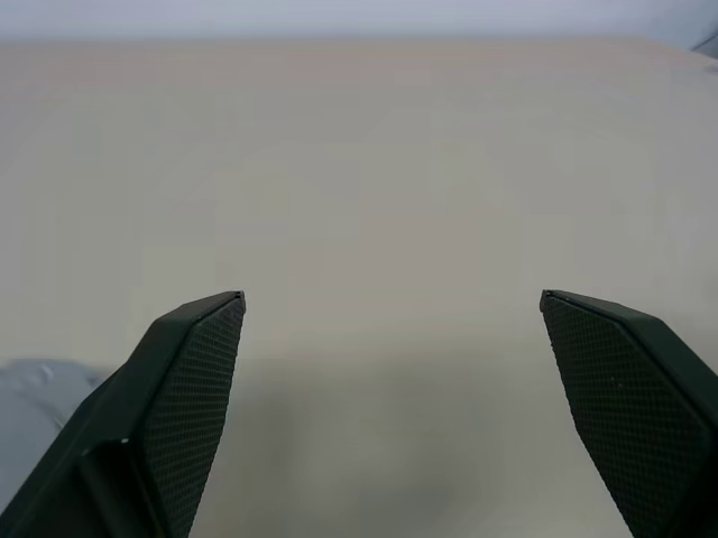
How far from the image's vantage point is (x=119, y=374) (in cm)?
6.4

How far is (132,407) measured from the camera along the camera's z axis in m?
0.059

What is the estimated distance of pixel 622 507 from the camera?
0.072 m

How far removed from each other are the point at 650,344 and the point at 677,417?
1.2 cm

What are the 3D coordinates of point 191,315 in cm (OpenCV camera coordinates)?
(-3.0, 0.8, 7.9)

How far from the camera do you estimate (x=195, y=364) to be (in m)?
0.073

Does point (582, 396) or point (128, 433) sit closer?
point (128, 433)

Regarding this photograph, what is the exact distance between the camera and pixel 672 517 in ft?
0.203

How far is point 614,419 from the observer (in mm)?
75

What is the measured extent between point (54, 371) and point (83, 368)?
11 millimetres

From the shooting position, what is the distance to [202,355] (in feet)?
0.249

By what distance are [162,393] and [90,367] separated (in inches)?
4.94

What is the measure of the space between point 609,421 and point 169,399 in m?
0.072

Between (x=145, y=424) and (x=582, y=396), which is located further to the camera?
(x=582, y=396)

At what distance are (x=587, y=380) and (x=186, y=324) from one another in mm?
74

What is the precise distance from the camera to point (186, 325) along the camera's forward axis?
74 mm

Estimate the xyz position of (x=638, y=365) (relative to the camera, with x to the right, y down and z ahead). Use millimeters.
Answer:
(44, 15, 68)

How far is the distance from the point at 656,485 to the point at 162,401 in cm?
7.3

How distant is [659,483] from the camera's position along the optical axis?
0.210 feet

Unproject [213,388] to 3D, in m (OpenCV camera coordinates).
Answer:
(-0.027, 0.021, 0.081)

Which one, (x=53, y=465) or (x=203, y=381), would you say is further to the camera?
(x=203, y=381)
